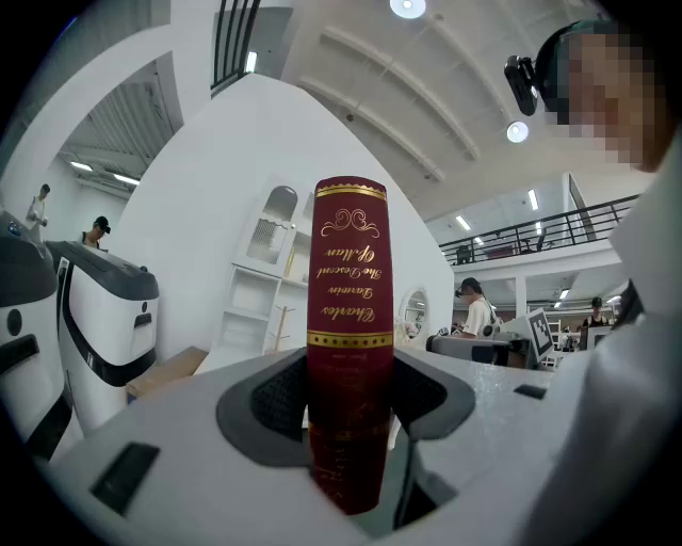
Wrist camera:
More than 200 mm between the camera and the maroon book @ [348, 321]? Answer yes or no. no
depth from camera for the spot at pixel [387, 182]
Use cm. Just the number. 186.4
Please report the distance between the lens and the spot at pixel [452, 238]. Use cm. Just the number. 571.4
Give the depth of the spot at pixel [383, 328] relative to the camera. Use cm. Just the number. 8.9
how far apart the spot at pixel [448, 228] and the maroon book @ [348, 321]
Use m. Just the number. 7.065
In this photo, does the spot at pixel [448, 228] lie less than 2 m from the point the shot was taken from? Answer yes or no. no
